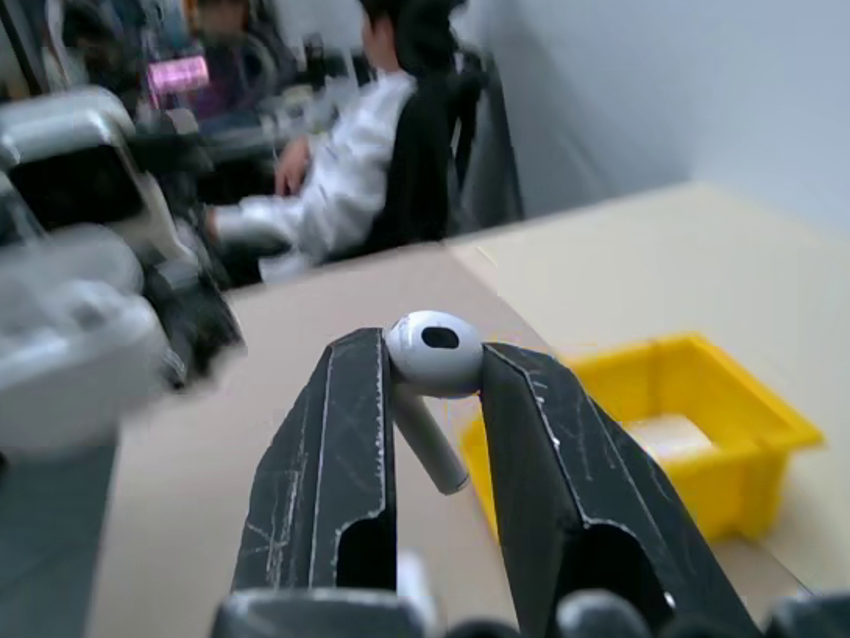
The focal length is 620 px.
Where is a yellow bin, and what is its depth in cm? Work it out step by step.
Pixel: (729, 484)
Endpoints: (647, 342), (779, 504)
Apparent size = √((779 − 647)² + (504 − 342)²) = 209 px
Physical size ≈ 11.7 cm
Depth = focal length × physical size / apparent size = 620 × 11.7 / 209 = 34.7 cm
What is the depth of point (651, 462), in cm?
6.6
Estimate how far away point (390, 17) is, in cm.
119.7
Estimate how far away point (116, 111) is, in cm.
21.5
